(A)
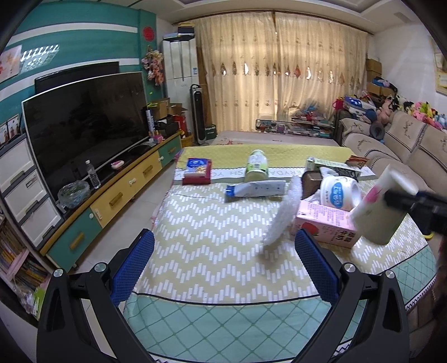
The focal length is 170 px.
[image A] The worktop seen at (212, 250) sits 25.5 cm from the camera.
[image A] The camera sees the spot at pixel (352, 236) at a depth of 20.5 cm.
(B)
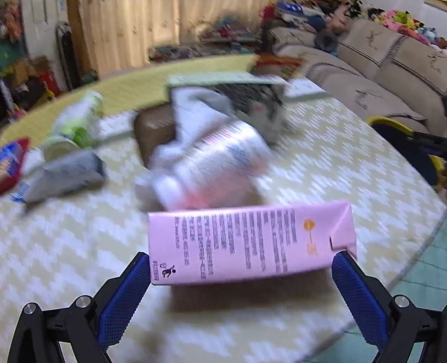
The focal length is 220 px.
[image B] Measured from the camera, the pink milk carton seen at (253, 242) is 10.9 cm away.
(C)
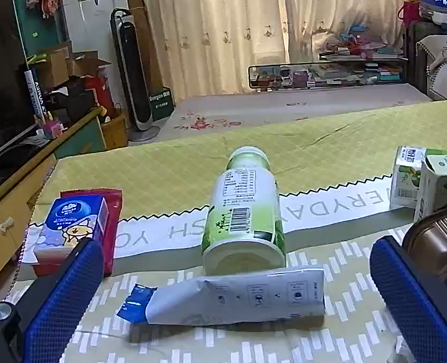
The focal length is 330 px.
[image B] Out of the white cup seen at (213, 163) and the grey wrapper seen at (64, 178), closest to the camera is the white cup.
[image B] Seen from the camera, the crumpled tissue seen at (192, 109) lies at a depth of 16.5 cm.
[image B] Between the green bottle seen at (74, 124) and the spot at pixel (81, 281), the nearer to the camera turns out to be the spot at pixel (81, 281).
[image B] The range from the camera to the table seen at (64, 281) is 13.4 cm.
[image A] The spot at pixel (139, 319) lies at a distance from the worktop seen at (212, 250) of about 15.7 cm.
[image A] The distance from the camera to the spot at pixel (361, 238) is 23.1 cm.
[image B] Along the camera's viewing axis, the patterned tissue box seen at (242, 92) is 20.2 cm out.
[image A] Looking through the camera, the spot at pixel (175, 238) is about 27.6 cm away.
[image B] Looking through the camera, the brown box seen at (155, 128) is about 16.6 cm away.
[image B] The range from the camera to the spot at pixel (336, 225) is 11.3 cm.
